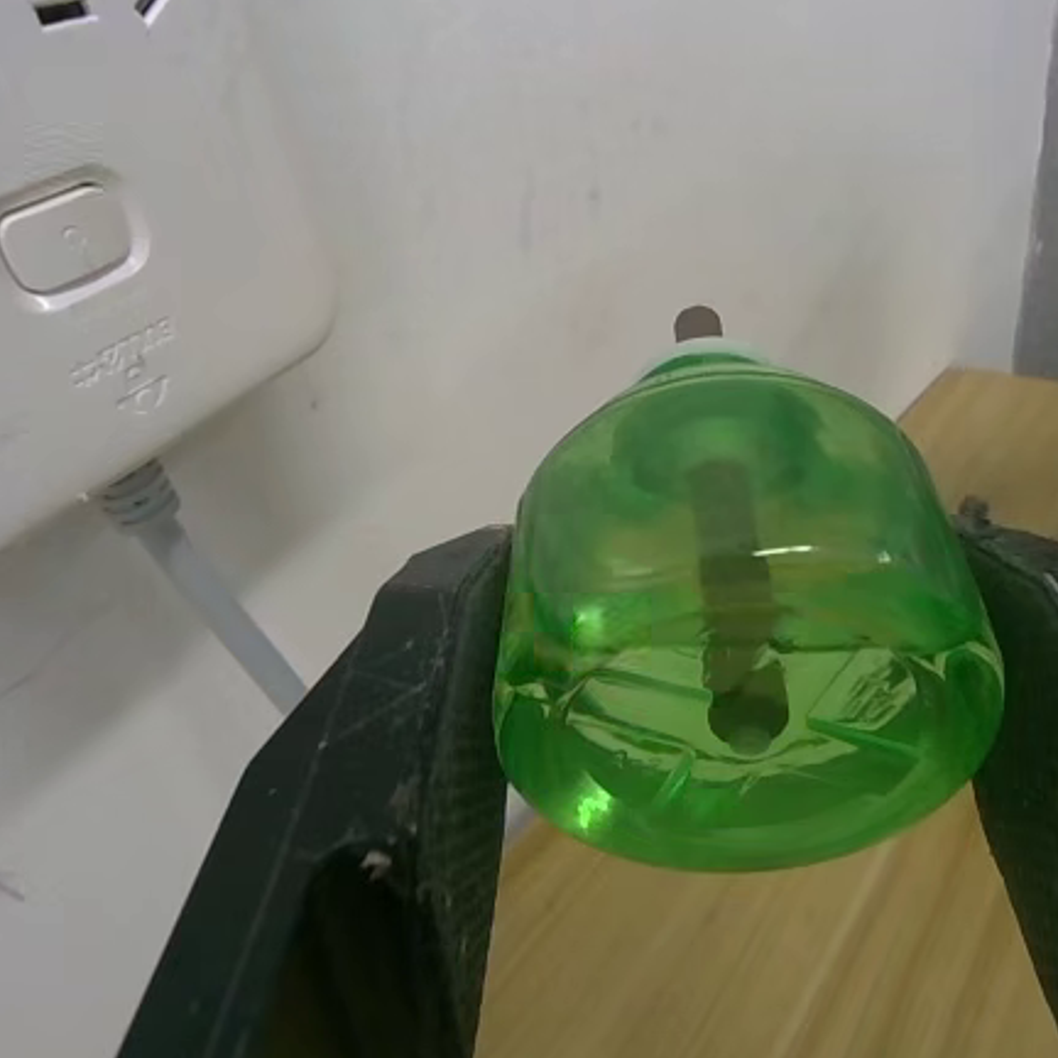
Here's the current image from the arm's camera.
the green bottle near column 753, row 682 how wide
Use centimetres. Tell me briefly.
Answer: Roughly 4.5 cm.
